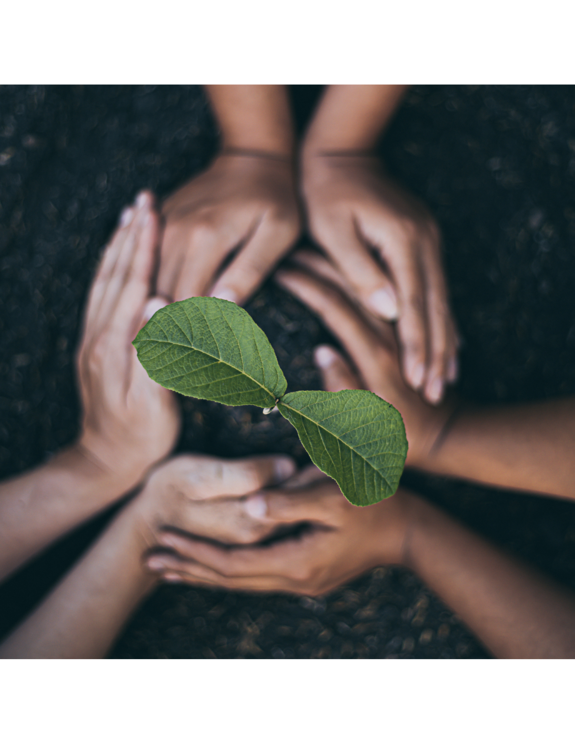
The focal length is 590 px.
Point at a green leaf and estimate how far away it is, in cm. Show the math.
Position in the image: (211, 353)
Endpoints: (144, 326), (285, 383)
Size in pixels = √((285 - 144)² + (383 - 326)²) = 152 px
Physical size ≈ 6.9 cm
Distance from the camera = focal length · physical size / size in pixels = 590 · 6.9 / 152 = 26.8 cm
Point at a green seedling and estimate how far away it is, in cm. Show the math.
Position in the image: (257, 377)
Endpoints: (152, 319), (402, 471)
Size in pixels = √((402 - 152)² + (471 - 319)²) = 293 px
Physical size ≈ 13.2 cm
Distance from the camera = focal length · physical size / size in pixels = 590 · 13.2 / 293 = 26.6 cm
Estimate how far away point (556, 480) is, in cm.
38.7
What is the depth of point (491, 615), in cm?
40.4
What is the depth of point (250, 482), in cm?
40.1
